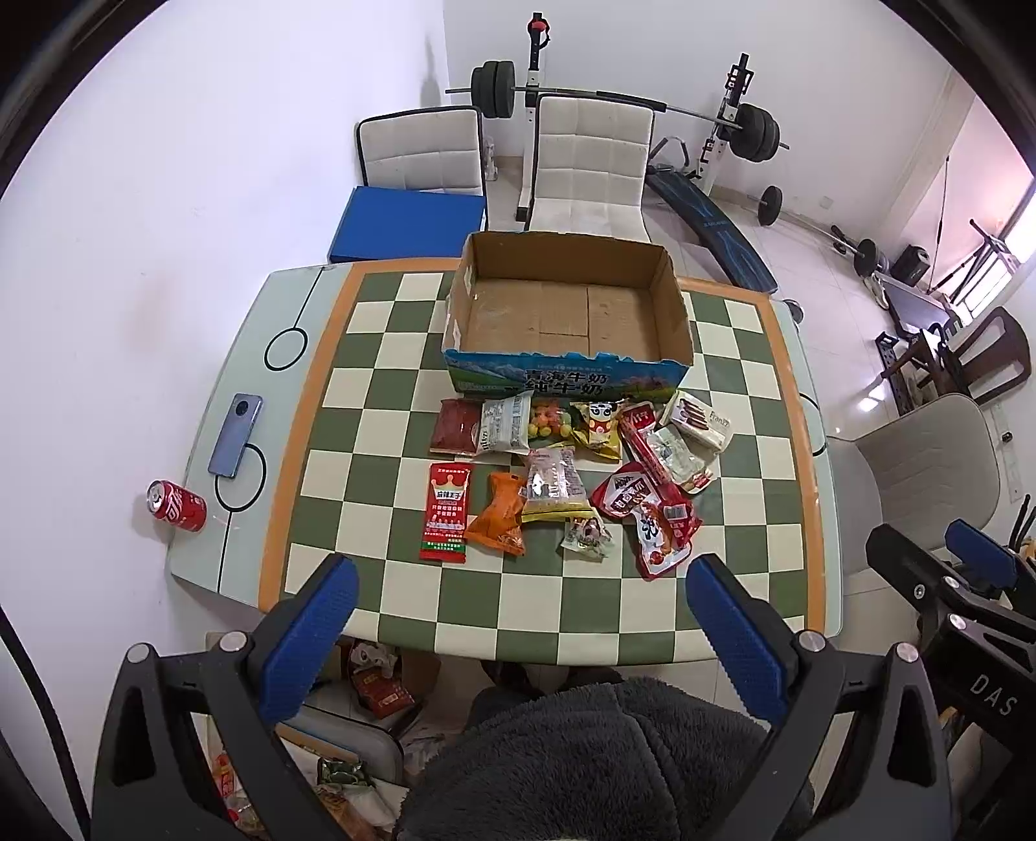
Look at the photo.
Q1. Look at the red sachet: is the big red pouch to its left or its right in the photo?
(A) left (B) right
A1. (B)

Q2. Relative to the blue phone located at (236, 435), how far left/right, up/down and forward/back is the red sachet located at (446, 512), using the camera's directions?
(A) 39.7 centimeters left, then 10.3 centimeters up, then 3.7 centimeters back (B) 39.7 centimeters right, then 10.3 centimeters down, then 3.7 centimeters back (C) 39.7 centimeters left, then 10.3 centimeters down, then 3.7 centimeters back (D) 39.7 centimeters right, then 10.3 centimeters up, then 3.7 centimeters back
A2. (B)

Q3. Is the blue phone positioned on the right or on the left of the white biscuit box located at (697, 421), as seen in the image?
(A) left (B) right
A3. (A)

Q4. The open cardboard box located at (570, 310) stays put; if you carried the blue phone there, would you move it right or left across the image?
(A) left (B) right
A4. (B)

